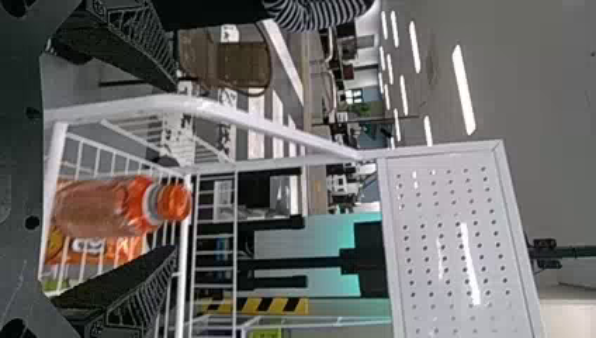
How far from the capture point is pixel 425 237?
0.45 meters

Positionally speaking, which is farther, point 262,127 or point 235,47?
point 235,47

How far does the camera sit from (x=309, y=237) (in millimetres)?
2148

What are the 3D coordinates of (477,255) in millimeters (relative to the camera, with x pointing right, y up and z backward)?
(255, -125, -430)

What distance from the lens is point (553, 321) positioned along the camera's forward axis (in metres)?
1.69

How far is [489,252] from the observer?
428 mm

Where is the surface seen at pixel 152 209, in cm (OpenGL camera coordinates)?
(-13.9, -3.9, -28.9)

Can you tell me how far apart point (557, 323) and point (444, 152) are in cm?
193.7

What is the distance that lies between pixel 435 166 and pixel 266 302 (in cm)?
188.4

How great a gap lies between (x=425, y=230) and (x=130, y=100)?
419 mm

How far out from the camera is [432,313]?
1.393ft

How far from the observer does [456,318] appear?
417 mm

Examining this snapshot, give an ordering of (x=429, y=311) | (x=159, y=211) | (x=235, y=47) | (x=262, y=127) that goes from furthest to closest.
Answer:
1. (x=235, y=47)
2. (x=429, y=311)
3. (x=262, y=127)
4. (x=159, y=211)

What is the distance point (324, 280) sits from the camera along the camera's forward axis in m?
2.01

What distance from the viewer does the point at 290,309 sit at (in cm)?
197.7

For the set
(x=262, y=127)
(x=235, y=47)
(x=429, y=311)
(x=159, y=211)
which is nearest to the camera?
(x=159, y=211)

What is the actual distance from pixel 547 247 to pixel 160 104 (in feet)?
4.71

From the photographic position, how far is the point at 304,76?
6921 millimetres

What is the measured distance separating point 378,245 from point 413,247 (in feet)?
3.17

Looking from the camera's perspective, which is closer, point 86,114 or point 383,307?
point 86,114

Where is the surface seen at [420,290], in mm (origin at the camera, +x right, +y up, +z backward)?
(176, -176, -434)

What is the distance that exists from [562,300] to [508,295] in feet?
6.13
